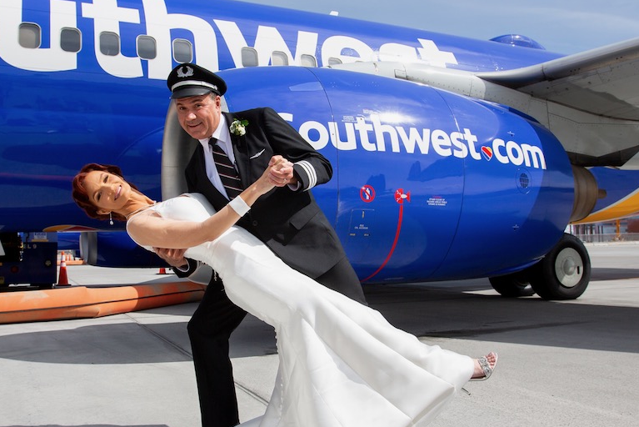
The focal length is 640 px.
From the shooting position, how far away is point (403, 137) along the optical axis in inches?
194

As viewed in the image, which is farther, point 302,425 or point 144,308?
point 144,308

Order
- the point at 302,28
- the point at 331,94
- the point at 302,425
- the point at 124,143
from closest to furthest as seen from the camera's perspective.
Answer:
the point at 302,425, the point at 331,94, the point at 124,143, the point at 302,28

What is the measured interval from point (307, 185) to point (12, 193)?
4.12 meters

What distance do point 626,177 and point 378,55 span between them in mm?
3962

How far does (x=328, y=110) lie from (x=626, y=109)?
15.1ft

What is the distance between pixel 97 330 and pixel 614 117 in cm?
628

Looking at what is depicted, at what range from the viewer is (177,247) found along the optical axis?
89.0 inches

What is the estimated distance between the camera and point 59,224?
6077 mm

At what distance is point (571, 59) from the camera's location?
677 cm

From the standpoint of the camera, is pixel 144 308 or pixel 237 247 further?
pixel 144 308

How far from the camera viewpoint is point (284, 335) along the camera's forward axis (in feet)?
7.52

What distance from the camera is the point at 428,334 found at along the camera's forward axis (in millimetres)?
5485

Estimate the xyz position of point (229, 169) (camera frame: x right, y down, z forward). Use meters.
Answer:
(-0.37, -0.17, 2.54)

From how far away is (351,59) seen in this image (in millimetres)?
7486

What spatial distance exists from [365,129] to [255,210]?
2.43 metres

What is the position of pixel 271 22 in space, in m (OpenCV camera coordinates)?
(-0.56, -2.12, 7.17)

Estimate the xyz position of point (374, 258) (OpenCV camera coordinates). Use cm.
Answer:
(39, 33, 479)

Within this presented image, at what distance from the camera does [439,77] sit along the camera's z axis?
21.7 feet

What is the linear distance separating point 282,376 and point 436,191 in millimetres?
2965

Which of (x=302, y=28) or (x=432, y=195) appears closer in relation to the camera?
(x=432, y=195)

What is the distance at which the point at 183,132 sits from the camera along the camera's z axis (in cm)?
300

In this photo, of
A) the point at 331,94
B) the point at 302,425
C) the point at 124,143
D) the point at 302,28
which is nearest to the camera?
the point at 302,425
